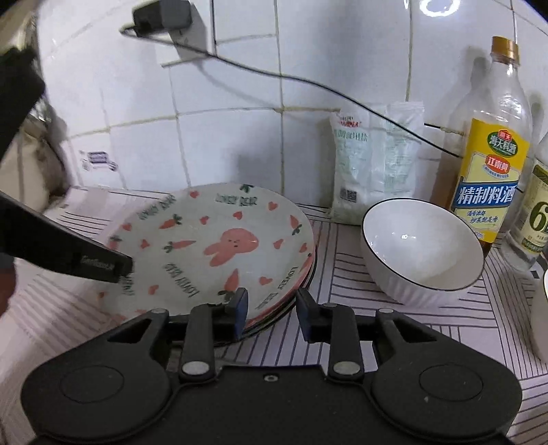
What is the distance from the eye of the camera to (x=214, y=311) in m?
0.09

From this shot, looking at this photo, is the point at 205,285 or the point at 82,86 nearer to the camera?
the point at 205,285

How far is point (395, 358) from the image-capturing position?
0.187 ft

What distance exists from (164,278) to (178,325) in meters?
0.14

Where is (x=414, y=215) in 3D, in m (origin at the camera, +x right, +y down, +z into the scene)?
(0.143, -0.022, 0.224)

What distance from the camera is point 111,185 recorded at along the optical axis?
1.375ft

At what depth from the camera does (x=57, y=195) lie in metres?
0.44

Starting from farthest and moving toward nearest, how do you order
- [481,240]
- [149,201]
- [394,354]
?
1. [149,201]
2. [481,240]
3. [394,354]

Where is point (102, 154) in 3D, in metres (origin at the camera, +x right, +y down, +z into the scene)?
(-0.312, -0.155, 0.382)

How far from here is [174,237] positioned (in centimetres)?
25.6

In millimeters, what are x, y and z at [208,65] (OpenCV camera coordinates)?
(-76, -212, 257)

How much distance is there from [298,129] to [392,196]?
136 mm

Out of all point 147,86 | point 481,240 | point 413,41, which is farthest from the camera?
point 147,86

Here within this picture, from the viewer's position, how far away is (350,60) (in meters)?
0.22

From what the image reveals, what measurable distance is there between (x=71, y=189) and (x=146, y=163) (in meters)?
0.24

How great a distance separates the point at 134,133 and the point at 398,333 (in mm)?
422

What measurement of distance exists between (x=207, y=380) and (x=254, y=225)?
0.21m

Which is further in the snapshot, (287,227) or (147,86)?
(147,86)

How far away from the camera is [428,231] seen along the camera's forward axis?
0.22 meters

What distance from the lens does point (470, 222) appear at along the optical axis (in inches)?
8.46

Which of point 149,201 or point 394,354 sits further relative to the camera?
point 149,201

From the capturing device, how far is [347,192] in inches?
10.42

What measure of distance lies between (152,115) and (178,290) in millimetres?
272
